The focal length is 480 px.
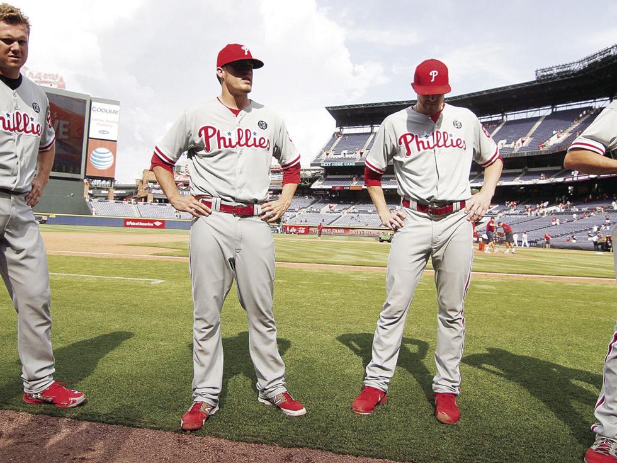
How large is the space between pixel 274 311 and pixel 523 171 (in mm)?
47359

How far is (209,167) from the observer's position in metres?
3.05

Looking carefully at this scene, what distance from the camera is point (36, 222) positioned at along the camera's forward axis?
3.14m

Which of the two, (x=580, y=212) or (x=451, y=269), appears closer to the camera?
(x=451, y=269)

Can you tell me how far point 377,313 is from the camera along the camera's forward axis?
249 inches

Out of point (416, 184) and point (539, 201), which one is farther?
point (539, 201)

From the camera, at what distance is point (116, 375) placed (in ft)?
11.4

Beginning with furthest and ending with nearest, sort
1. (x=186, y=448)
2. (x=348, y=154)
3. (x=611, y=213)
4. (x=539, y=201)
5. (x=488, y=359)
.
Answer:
(x=348, y=154) > (x=539, y=201) > (x=611, y=213) > (x=488, y=359) > (x=186, y=448)

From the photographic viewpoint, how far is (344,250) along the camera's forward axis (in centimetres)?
2054

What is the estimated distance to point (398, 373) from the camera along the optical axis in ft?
12.5

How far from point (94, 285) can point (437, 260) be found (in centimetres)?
620

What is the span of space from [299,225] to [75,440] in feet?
150

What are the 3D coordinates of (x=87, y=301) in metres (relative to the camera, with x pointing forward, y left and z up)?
(6.33, 2.89, -0.91)

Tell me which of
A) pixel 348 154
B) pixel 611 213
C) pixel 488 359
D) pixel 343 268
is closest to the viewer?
pixel 488 359

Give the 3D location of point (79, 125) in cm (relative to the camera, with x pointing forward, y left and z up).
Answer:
(4315, 2077, 969)

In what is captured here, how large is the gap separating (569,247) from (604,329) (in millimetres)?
29455

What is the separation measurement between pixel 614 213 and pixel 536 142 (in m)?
13.8

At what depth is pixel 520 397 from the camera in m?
3.32

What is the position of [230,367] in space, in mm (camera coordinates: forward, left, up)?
(3841, 620, -1075)

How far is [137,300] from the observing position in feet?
21.4

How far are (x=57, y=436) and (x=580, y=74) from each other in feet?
160

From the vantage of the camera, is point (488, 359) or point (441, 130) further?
point (488, 359)

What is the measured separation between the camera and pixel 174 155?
3.10 metres
